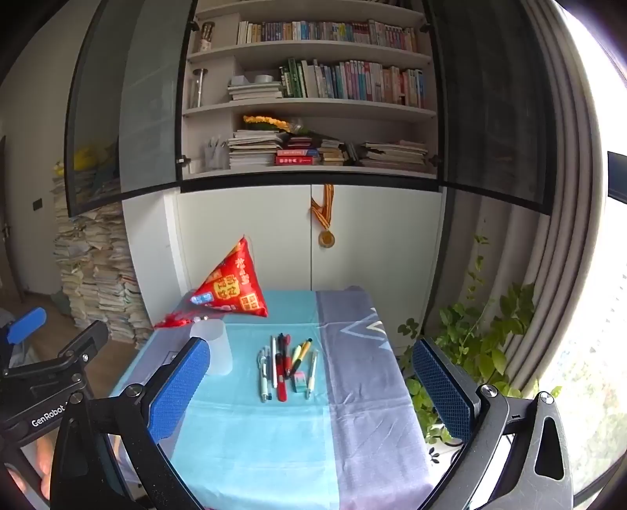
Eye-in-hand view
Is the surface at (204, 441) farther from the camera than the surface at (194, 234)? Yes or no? no
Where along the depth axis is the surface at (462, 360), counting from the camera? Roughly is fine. 57 cm
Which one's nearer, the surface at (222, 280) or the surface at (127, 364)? the surface at (222, 280)
